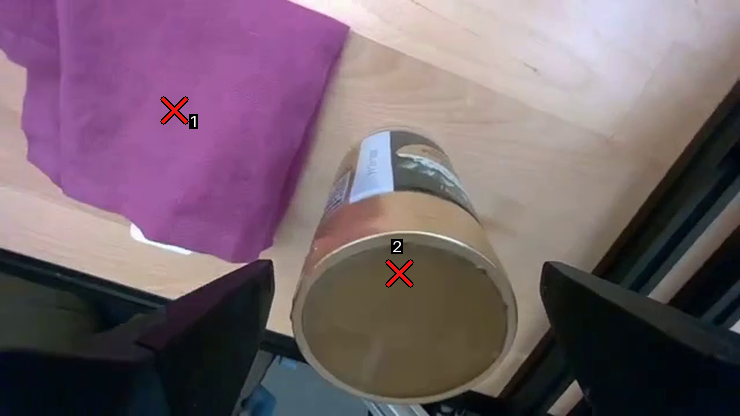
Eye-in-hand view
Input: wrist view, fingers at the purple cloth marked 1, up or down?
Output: up
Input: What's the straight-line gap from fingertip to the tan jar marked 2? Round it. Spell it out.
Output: two centimetres
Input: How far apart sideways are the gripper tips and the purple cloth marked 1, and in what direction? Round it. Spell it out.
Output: left by nine centimetres
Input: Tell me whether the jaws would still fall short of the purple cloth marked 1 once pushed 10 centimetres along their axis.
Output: no
